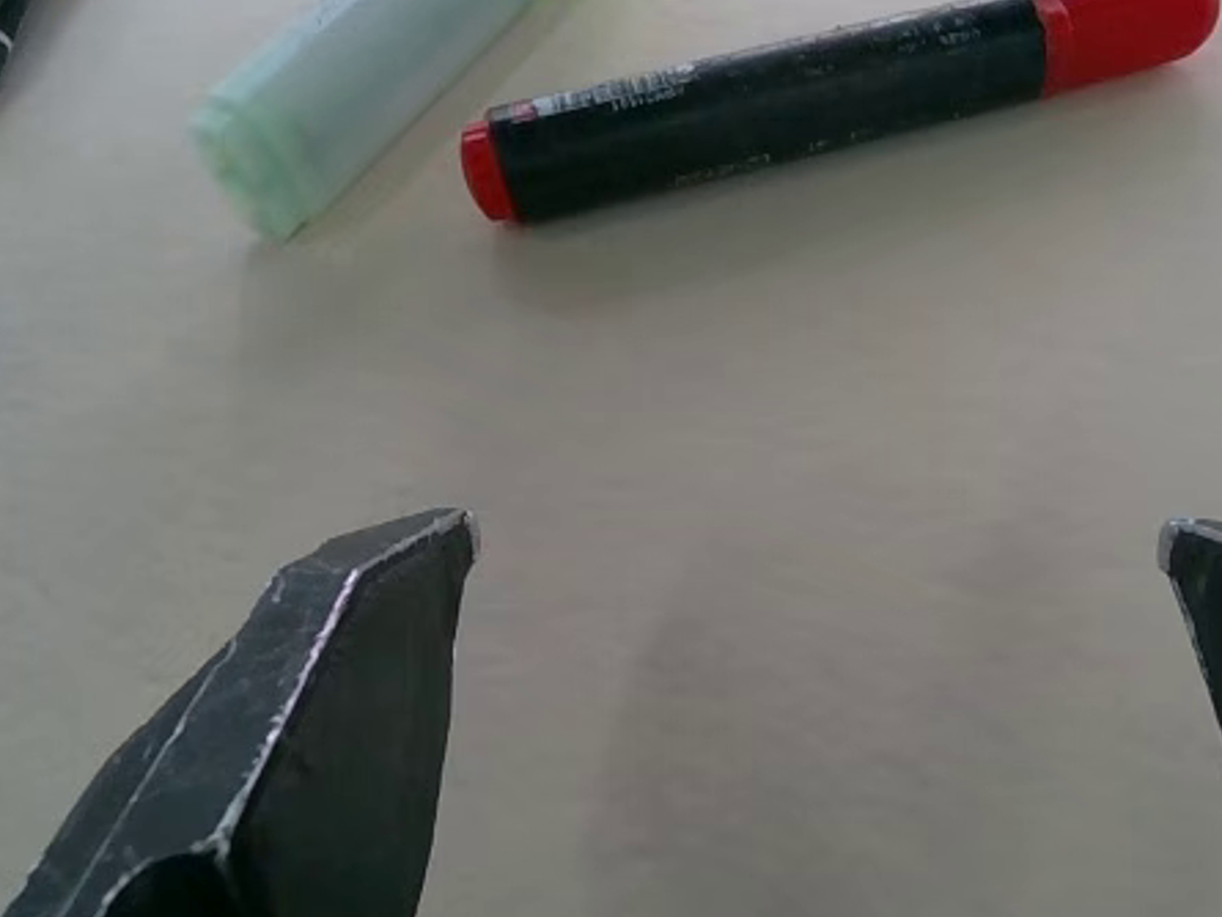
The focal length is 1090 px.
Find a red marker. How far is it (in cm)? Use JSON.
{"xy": [561, 155], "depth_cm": 16.5}
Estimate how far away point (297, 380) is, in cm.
16.2
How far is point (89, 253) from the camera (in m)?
0.185
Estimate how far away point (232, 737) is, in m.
0.061
